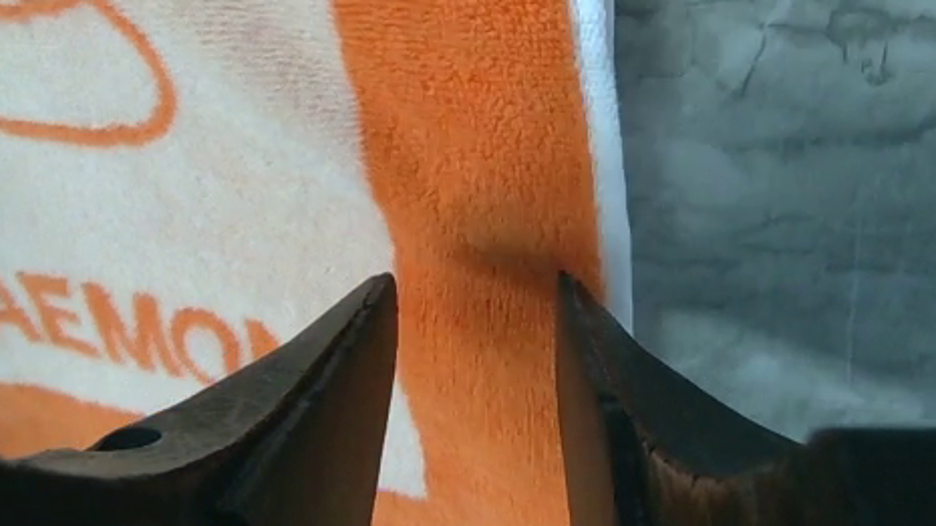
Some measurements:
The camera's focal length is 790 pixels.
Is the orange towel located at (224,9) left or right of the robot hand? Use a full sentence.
In the photo, the orange towel located at (224,9) is found to the left of the gripper.
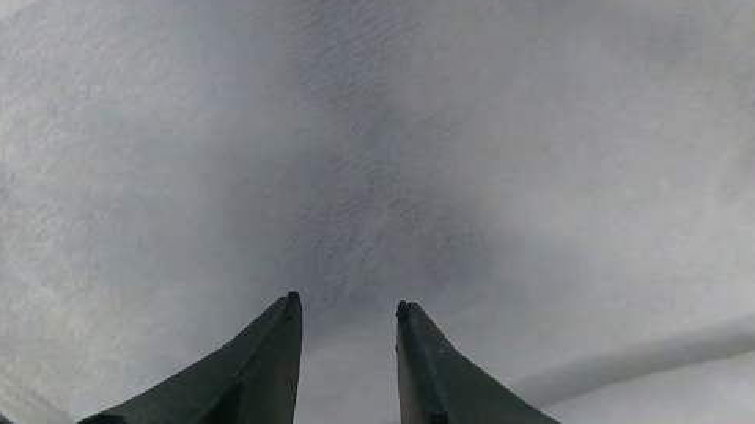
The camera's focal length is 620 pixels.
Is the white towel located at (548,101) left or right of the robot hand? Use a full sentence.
In the photo, the white towel located at (548,101) is found to the right of the gripper.
